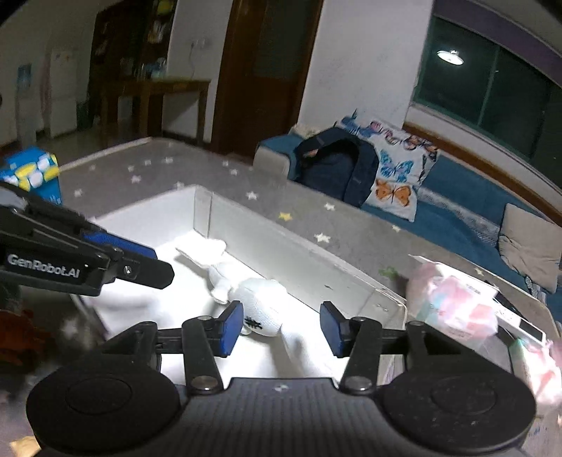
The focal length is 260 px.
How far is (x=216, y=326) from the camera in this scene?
99mm

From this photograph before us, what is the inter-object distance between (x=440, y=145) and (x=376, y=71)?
2.466 ft

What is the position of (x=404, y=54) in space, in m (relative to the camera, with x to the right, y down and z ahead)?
(0.859, -1.310, 1.301)

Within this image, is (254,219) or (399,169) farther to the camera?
(399,169)

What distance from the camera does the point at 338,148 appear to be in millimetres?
1183

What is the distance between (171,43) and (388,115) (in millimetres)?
2355

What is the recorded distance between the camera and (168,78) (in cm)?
199.5

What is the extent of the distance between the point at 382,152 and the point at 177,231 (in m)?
1.36

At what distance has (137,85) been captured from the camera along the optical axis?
1.60 m

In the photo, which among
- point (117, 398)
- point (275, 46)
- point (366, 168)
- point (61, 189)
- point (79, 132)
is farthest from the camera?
point (79, 132)

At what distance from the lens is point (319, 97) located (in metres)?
1.75

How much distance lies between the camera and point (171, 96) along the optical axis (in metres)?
2.34

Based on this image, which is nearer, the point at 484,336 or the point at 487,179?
the point at 484,336

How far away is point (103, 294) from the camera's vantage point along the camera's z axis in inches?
9.20

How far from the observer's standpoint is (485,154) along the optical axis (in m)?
1.62

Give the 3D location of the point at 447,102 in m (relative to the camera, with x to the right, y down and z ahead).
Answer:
(1.528, -1.284, 1.760)

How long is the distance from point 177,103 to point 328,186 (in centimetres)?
212.4

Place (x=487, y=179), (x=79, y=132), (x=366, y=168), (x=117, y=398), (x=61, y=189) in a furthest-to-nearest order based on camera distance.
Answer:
1. (x=79, y=132)
2. (x=487, y=179)
3. (x=366, y=168)
4. (x=61, y=189)
5. (x=117, y=398)

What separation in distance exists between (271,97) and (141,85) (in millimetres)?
1172

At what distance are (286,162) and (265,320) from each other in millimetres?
1078

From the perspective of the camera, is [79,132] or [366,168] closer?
[366,168]

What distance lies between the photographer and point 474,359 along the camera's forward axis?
0.177 ft

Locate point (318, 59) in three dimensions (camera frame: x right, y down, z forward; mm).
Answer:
(288, -1384, 1592)
